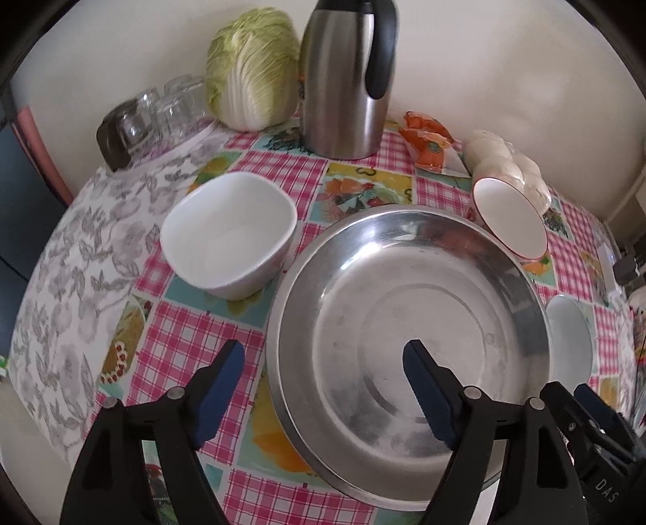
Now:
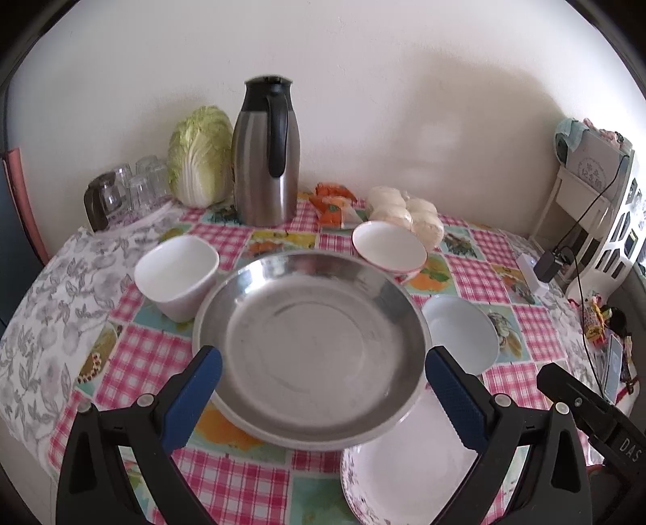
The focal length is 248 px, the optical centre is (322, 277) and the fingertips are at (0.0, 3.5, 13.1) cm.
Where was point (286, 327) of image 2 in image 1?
[395, 318]
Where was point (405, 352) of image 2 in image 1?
[524, 366]
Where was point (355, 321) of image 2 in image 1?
[476, 317]
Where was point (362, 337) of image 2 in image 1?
[483, 340]
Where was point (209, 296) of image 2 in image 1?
[296, 265]
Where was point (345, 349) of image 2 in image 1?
[465, 359]
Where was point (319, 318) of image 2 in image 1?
[438, 312]
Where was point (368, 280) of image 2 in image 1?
[491, 261]
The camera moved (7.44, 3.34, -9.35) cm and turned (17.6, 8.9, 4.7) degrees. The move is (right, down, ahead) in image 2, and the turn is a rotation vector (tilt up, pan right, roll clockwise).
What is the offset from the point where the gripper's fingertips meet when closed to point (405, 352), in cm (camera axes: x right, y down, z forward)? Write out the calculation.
Match in image 1: (524, 366)
Lens distortion: too large to triangulate
Estimated depth ≈ 24.3 cm
Right of the camera ≈ 8.8 cm
Down from the camera ≈ 7.9 cm
Offset = (right, down, depth) - fingertips = (8.8, 7.9, 24.3) - (0.0, 3.5, 13.1) = (8.8, 4.4, 11.2) cm
Between the fingers? no
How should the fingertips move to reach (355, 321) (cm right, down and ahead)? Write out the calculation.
Match in image 1: (476, 317)
Lens distortion: too large to triangulate
Estimated depth ≈ 28.2 cm
Right of the camera = (x - centre x) × depth / focal length = (355 - 322) × 28.2 / 248 = 3.8 cm
Down from the camera = (y - centre y) × depth / focal length = (321 - 277) × 28.2 / 248 = 5.0 cm
Offset = (right, down, depth) - fingertips = (3.8, 5.0, 28.2) - (0.0, 3.5, 13.1) = (3.8, 1.5, 15.1) cm
Between the fingers? no
